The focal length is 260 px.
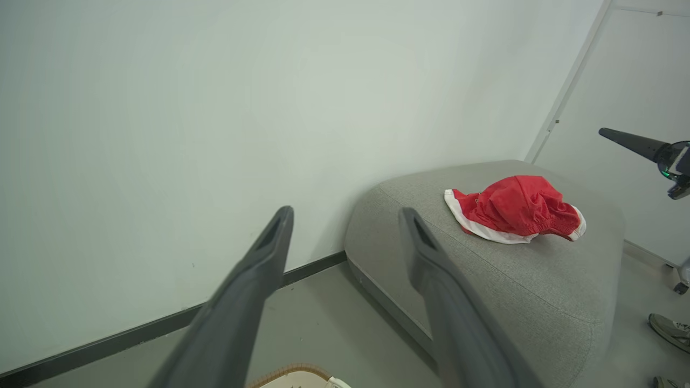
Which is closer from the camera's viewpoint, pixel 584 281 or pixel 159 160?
pixel 159 160

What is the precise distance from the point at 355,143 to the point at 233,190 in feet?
1.02

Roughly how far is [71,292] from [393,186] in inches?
26.56

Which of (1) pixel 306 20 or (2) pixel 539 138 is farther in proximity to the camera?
(2) pixel 539 138

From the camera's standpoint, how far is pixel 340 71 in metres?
0.52

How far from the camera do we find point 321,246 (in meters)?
0.79

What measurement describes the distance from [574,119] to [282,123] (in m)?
1.77

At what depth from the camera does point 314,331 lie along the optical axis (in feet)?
2.10

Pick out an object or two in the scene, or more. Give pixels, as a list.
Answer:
- shoe (668, 328)

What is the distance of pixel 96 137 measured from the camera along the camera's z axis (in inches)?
12.93

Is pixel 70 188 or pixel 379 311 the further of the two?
pixel 379 311

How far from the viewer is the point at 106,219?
1.264 feet

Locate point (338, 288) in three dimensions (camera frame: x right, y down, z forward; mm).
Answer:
(-30, 249, 783)

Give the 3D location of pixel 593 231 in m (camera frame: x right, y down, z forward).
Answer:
(0.636, 0.067, 0.650)

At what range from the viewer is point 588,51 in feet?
4.46

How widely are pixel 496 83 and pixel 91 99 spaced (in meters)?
1.14

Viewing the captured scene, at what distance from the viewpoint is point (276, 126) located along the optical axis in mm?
493

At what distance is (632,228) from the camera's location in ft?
4.59
